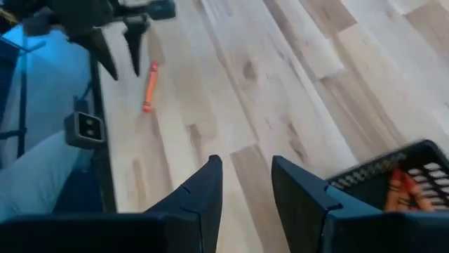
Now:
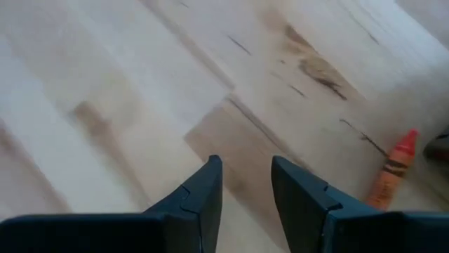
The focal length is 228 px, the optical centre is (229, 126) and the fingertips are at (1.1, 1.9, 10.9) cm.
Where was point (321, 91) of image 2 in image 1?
[295, 155]
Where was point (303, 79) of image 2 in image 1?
[289, 148]
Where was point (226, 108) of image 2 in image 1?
[253, 149]
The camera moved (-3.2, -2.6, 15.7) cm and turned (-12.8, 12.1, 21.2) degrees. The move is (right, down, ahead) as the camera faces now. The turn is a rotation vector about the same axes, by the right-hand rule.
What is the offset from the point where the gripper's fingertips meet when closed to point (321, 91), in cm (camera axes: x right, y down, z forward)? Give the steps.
Match in image 1: (295, 155)
Lens distortion: small
Corrected for the turn = (295, 155) rotated by (12.8, -12.1, -21.2) degrees = (243, 88)
Disparity in x = 243 - 321 = -78 px
Pixels from centre = 243 - 229 = 14 px
Depth = (focal length * move right - pixels from centre * move ahead) / disparity = (228 * (-3.2) - 14 * 15.7) / (-78) = (-729.6 - 219.8) / (-78) = -949.4 / (-78) = 12.2 cm
Right of the camera = (x - centre x) * depth / focal length = (321 - 229) * 12.2 / 228 = 4.9 cm
Down from the camera = (y - centre y) * depth / focal length = (91 - 126) * 12.2 / 228 = -1.9 cm
From the fingertips = (right, down, depth) - fingertips = (4.9, -1.9, 12.2) - (1.1, 1.9, 10.9) = (3.8, -3.8, 1.3) cm
Between the fingers? no
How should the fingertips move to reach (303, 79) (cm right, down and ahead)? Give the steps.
Match in image 1: (289, 148)
Lens distortion: small
Corrected for the turn = (289, 148) rotated by (12.8, -12.1, -21.2) degrees = (235, 84)
Disparity in x = 235 - 303 = -68 px
Pixels from centre = 235 - 229 = 6 px
Depth = (focal length * move right - pixels from centre * move ahead) / disparity = (228 * (-3.2) - 6 * 15.7) / (-68) = (-729.6 - 94.2) / (-68) = -823.8 / (-68) = 12.1 cm
Right of the camera = (x - centre x) * depth / focal length = (303 - 229) * 12.1 / 228 = 3.9 cm
Down from the camera = (y - centre y) * depth / focal length = (79 - 126) * 12.1 / 228 = -2.5 cm
From the fingertips = (right, down, depth) - fingertips = (3.9, -2.5, 12.1) - (1.1, 1.9, 10.9) = (2.8, -4.4, 1.2) cm
Between the fingers? no
